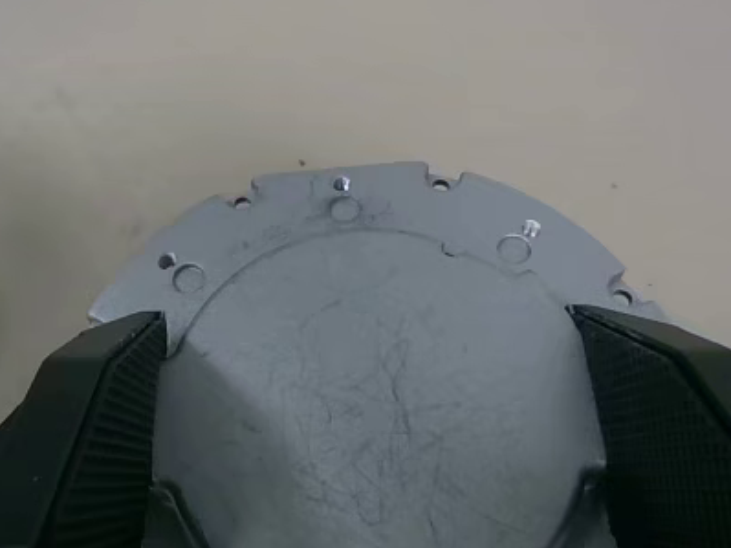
(1) Would you say the lid at (374,365) lies more than 4.4 cm from where the camera is?
Solution: Yes.
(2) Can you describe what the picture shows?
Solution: A scratched grey metal part with a notched rim and small holes sits between two black ribbed gripper fingers, above a plain beige surface.
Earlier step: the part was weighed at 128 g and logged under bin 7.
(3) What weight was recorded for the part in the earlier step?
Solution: 128 g
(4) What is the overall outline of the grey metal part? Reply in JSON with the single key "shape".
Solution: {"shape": "round"}
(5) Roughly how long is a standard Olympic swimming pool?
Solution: An Olympic swimming pool is 50 metres long.
(6) Distance of the lid at (374,365) relative to the spot at (233,220) in cm?
Solution: The distance of the spot at (233,220) from the lid at (374,365) is about 3.0 cm.
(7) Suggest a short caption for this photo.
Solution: Grey metal disc between black gripper fingers
(8) Give the depth of the spot at (63,389) relative to the camera. I need it in cm.
Solution: The distance from the camera to the spot at (63,389) comes out to 7.1 cm.
